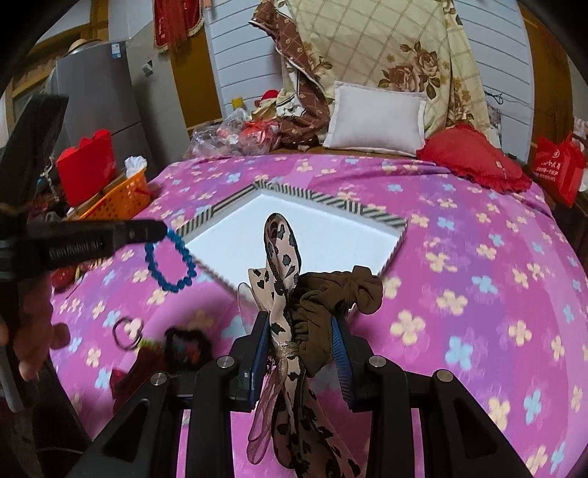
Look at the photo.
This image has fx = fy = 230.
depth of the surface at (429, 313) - 8.9 inches
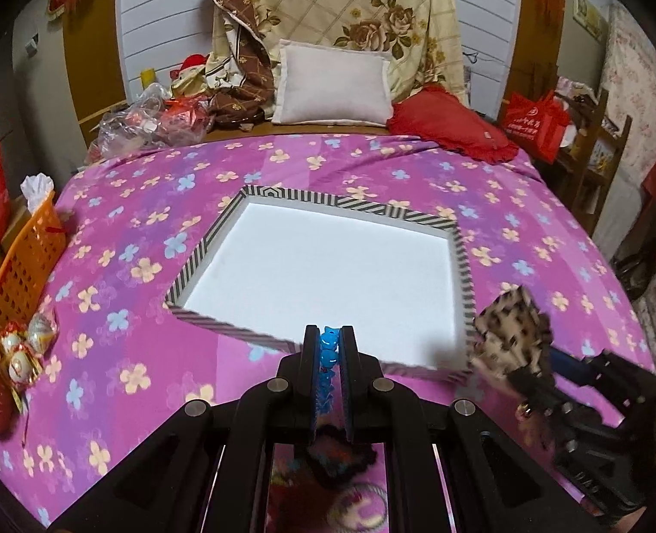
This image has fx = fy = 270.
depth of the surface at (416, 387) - 9.2 inches
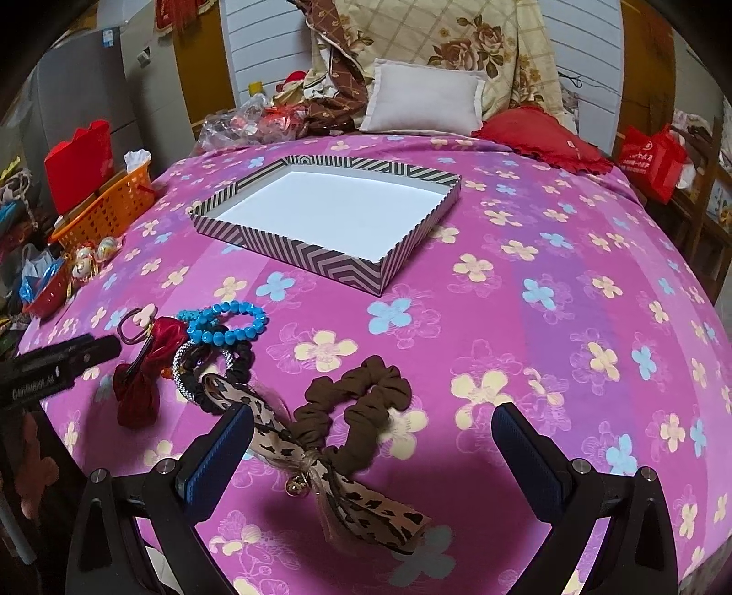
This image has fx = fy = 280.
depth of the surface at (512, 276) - 9.8 inches
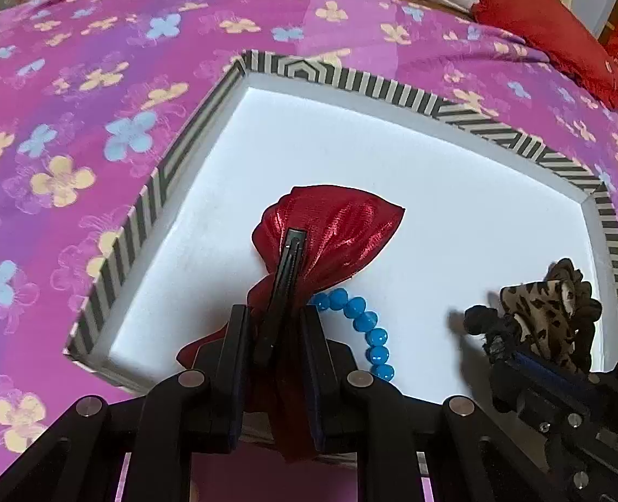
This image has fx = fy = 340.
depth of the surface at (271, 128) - 8.6 inches
